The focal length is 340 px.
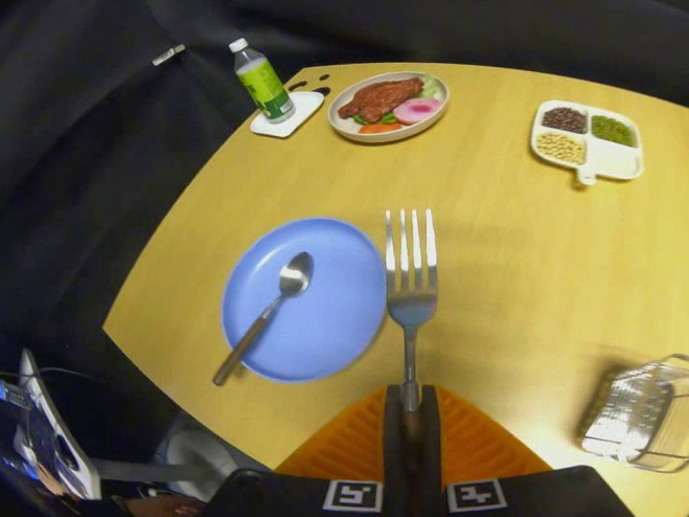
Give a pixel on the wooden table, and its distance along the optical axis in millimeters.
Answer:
[511, 245], 331 millimeters

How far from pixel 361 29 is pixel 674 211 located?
73.0cm

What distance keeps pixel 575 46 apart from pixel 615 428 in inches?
27.17

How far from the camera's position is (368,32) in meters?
0.611

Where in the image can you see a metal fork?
(411, 270)

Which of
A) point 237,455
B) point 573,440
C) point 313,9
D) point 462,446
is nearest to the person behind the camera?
point 462,446

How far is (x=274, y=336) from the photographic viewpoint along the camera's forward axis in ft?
1.216

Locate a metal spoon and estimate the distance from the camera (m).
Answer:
[265,315], 0.375 m

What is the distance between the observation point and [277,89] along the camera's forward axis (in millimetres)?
566

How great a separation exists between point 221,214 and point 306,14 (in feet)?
1.903

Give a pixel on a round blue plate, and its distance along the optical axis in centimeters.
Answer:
(323, 318), 36.2 centimeters

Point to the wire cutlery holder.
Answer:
(658, 413)

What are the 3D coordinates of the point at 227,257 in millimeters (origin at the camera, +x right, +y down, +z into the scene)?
(-170, -1, 476)

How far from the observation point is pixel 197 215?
1.834 ft

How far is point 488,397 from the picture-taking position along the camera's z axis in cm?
26.6

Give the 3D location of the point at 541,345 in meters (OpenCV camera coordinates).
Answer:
(0.178, 0.095, 0.269)

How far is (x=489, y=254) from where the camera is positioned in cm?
33.7

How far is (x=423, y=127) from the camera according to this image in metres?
0.460

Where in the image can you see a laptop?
(50, 433)

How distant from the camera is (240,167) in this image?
1.920 ft

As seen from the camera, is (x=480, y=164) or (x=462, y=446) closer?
(x=462, y=446)

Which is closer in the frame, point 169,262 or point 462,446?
point 462,446

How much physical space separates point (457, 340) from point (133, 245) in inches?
39.08
